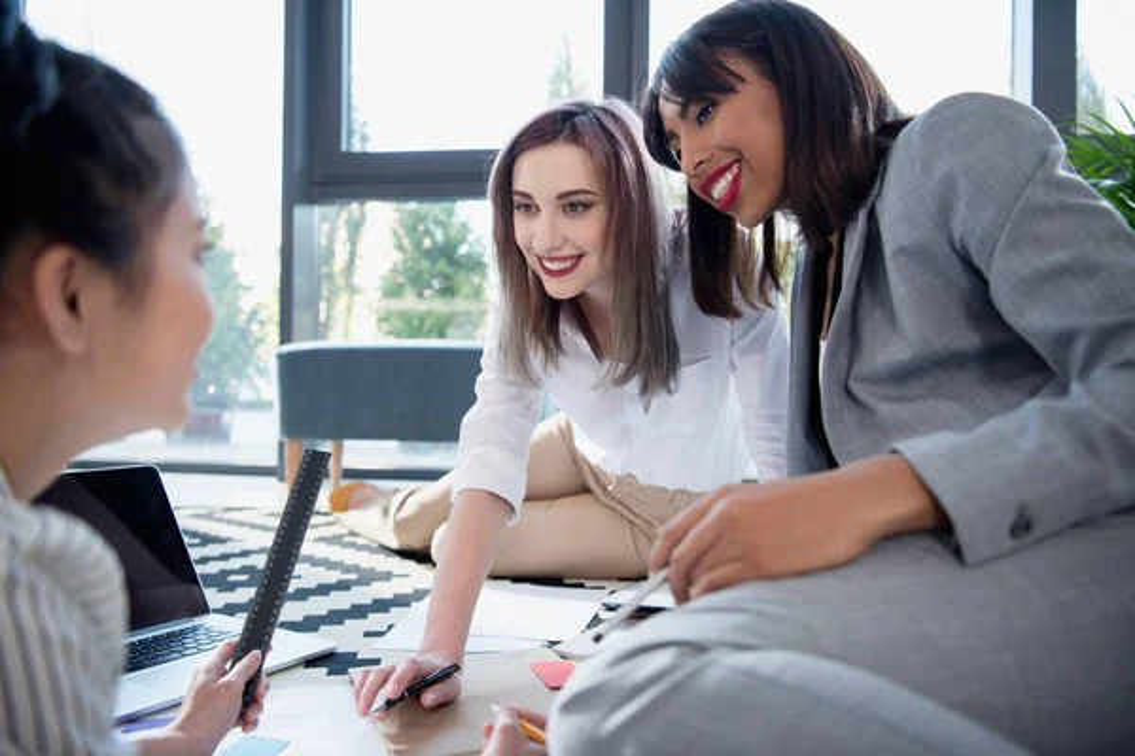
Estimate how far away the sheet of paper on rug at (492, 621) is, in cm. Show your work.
Edges: (401, 618), (595, 616)
True size ~ 31.9 cm
Size in the image = sqrt((595 - 401)**2 + (618 - 616)**2) = 194 px
Focal length ~ 940 px
Distance = focal length * true size / size in the image = 940 * 31.9 / 194 = 154.6 cm
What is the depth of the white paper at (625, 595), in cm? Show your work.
Edges: (602, 600), (674, 600)
True size ~ 12.0 cm
Size in the image = 674 - 602 = 72 px
Distance = focal length * true size / size in the image = 940 * 12.0 / 72 = 156.7 cm
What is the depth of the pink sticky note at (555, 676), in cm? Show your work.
Edges: (530, 666), (575, 666)
True size ~ 5.7 cm
Size in the image = 575 - 530 = 45 px
Distance = focal length * true size / size in the image = 940 * 5.7 / 45 = 119.1 cm
